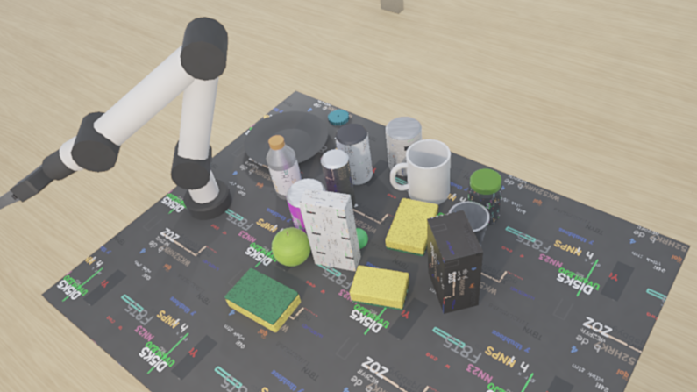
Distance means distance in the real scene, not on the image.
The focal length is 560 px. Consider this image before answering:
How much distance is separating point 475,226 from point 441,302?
17.6 cm

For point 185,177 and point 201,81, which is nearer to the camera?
point 201,81

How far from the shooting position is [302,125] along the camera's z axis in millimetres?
1356

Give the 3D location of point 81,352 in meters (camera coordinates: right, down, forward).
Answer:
(-0.867, 0.507, 1.840)

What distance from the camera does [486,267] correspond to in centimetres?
101.9

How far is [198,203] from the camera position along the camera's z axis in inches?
46.24

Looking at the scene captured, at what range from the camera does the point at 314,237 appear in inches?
39.73

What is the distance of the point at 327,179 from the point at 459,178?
0.957 ft

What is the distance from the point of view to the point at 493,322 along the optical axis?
3.087 ft

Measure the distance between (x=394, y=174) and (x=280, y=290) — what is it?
1.043 feet

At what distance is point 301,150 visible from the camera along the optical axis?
1.301 m

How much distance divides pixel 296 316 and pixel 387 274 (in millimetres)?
177

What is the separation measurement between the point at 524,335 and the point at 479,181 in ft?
0.927

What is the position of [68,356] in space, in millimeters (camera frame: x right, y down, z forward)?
(-904, 519, 1834)

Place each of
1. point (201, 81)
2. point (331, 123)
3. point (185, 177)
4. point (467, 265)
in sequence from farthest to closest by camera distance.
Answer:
point (331, 123)
point (185, 177)
point (201, 81)
point (467, 265)

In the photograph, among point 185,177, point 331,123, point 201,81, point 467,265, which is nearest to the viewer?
point 467,265

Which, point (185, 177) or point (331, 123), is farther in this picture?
point (331, 123)

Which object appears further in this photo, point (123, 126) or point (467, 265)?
point (123, 126)

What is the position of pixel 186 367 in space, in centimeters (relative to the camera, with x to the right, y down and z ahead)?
(-27.5, 29.0, 95.5)

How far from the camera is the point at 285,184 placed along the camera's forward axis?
1.167 metres

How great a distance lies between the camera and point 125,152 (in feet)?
8.314

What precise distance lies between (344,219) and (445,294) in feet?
0.686

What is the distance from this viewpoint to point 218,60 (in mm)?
931
